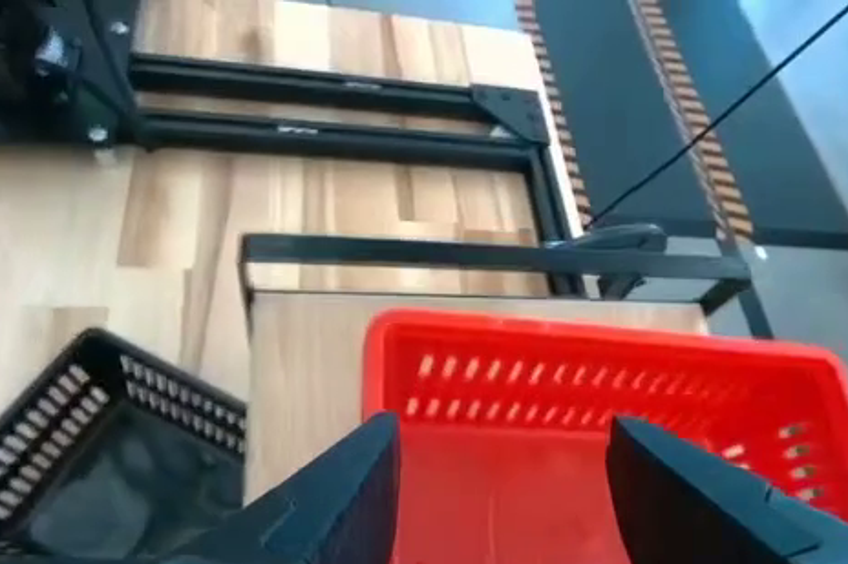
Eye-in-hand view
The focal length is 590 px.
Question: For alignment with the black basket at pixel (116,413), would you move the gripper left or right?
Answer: left

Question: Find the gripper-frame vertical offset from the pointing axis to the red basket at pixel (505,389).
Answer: 32 millimetres down

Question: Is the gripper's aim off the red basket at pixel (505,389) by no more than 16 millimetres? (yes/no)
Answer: no

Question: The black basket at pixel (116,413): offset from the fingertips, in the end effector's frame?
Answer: 202 millimetres left, then 103 millimetres down, then 197 millimetres forward

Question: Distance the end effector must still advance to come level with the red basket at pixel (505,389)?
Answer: 82 millimetres

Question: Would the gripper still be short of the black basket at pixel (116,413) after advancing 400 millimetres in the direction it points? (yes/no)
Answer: no

